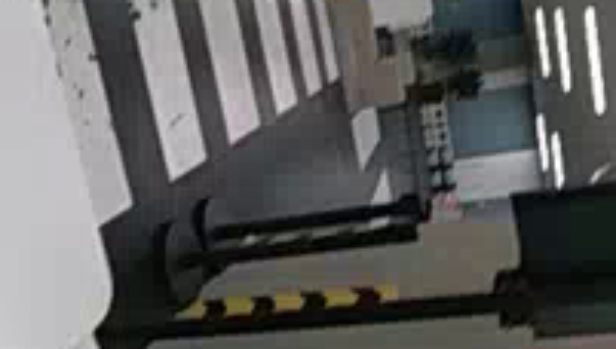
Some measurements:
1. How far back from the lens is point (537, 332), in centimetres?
Looks like 154.1 cm.
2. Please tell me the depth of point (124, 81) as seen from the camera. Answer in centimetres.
The camera is 228.1 cm from point (124, 81).
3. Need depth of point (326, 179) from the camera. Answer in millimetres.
Estimated at 5199 mm.
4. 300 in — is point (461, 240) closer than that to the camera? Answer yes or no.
Yes
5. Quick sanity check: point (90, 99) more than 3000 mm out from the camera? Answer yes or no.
No
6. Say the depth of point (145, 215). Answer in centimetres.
Somewhere near 230.1 cm.
